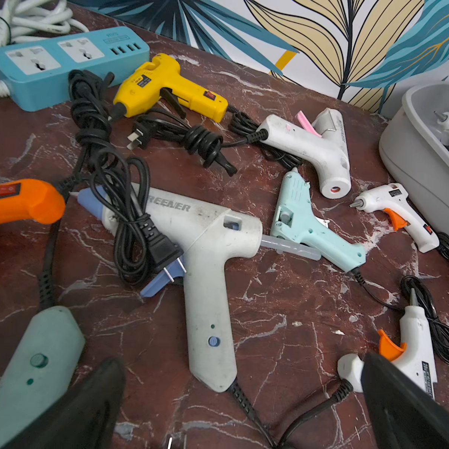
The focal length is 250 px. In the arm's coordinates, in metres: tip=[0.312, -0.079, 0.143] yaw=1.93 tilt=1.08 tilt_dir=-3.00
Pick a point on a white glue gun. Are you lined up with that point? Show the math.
White glue gun: at (384, 198)
Spot straight below the gripper: (179, 381)
Error right in the image ≈ 0.259 m
Error up in the image ≈ 0.216 m
Image right, in the arm's axes = (cos(yaw), sin(yaw)) = (cos(1.93), sin(1.93)) = (-0.352, 0.936)
Image up, in the arm's axes = (-sin(yaw), cos(yaw)) = (-0.936, -0.352)
Move = error right × image right + error up × image up = 0.259 × (-0.352, 0.936) + 0.216 × (-0.936, -0.352) = (-0.293, 0.166) m
New position = tip + move = (0.312, -0.079) + (-0.293, 0.166) = (0.019, 0.087) m
Length of the move = √((-0.293)² + 0.166²) = 0.337 m
Lined up (within 0.02 m)? 0.337 ≥ 0.02, so no
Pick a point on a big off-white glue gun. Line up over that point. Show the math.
Big off-white glue gun: at (214, 234)
Spot straight below the gripper: (179, 381)
Error right in the image ≈ 0.010 m
Error up in the image ≈ 0.104 m
Image right, in the arm's axes = (cos(yaw), sin(yaw)) = (cos(1.93), sin(1.93)) = (-0.352, 0.936)
Image up, in the arm's axes = (-sin(yaw), cos(yaw)) = (-0.936, -0.352)
Move = error right × image right + error up × image up = 0.010 × (-0.352, 0.936) + 0.104 × (-0.936, -0.352) = (-0.101, -0.027) m
New position = tip + move = (0.312, -0.079) + (-0.101, -0.027) = (0.211, -0.106) m
Length of the move = √((-0.101)² + (-0.027)²) = 0.105 m
Already lined up (within 0.02 m)? 0.105 ≥ 0.02, so no
